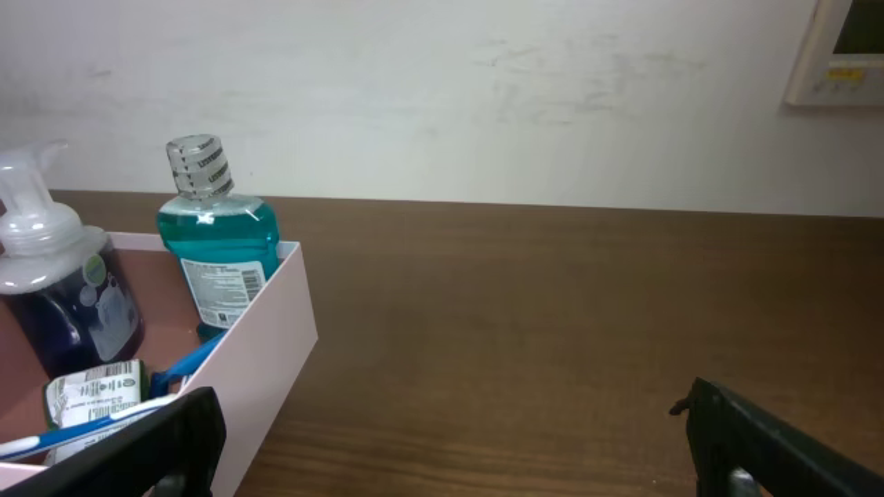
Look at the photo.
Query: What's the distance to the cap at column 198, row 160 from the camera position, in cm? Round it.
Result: ~27 centimeters.
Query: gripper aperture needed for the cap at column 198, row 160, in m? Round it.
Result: ~0.03 meters.
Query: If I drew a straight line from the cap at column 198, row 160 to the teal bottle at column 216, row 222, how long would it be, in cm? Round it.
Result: ~4 centimeters.
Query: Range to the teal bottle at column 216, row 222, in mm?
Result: ~279 millimeters.
